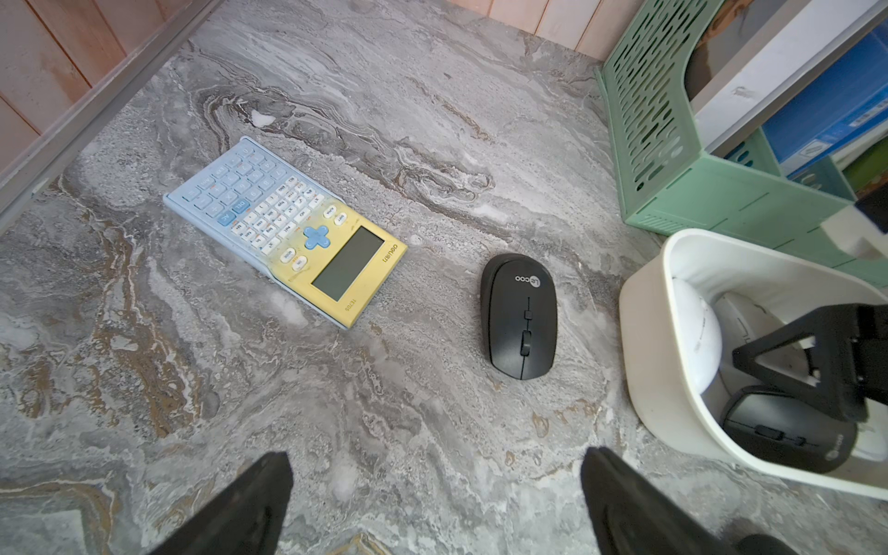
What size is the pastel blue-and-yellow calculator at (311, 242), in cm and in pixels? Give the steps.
True span ≈ 15.9 cm
Edge pixels: (204, 168), (378, 289)
Span in the image = √((378 − 204)² + (289 − 168)²) = 212 px
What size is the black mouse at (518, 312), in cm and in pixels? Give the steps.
True span ≈ 9.0 cm
Edge pixels: (517, 253), (520, 378)
Span in the image = √((520 − 517)² + (378 − 253)²) = 125 px
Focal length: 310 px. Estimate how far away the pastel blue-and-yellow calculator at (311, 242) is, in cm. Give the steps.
Distance = focal length × true span ÷ span in the image = 310 × 15.9 ÷ 212 = 23.2 cm
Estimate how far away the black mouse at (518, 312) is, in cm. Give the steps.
Distance = focal length × true span ÷ span in the image = 310 × 9.0 ÷ 125 = 22.3 cm
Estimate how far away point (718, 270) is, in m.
0.266
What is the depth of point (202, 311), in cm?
21.1
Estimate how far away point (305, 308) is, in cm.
22.6
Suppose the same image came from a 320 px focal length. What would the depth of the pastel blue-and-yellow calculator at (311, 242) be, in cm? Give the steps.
Distance = focal length × true span ÷ span in the image = 320 × 15.9 ÷ 212 = 24.0 cm
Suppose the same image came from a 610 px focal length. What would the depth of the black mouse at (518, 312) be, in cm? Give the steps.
Distance = focal length × true span ÷ span in the image = 610 × 9.0 ÷ 125 = 43.9 cm
